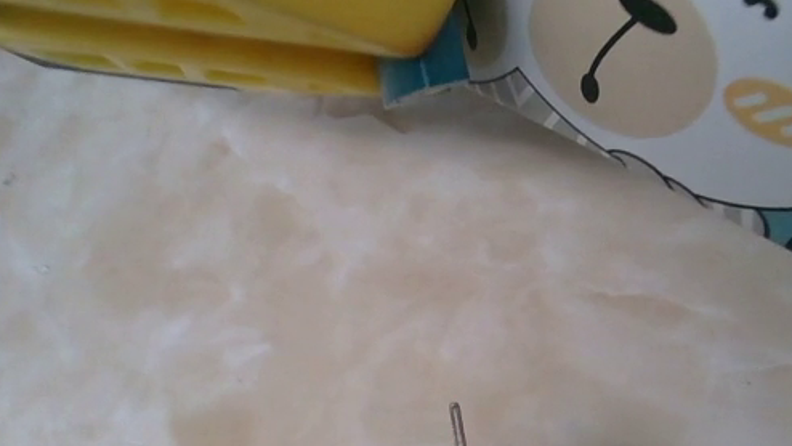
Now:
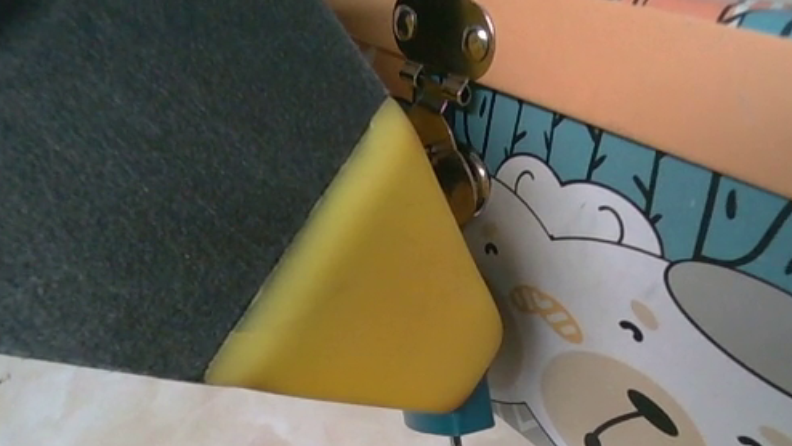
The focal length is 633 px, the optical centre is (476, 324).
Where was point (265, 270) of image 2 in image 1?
out of view
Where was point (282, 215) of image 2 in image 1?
out of view
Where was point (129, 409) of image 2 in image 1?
[134, 189]
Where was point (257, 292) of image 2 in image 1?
out of view
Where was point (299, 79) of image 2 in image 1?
out of view
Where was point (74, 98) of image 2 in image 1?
out of view
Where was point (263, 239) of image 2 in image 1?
out of view
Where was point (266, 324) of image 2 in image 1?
out of view
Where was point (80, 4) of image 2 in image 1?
out of view
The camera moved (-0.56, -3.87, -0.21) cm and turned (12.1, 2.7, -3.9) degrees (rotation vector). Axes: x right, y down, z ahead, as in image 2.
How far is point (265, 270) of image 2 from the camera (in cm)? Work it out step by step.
In image 1: out of view, so can't triangulate
Estimated depth ≈ 6.3 cm
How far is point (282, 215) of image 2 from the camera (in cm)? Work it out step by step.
In image 1: out of view, so can't triangulate
Estimated depth ≈ 6.3 cm
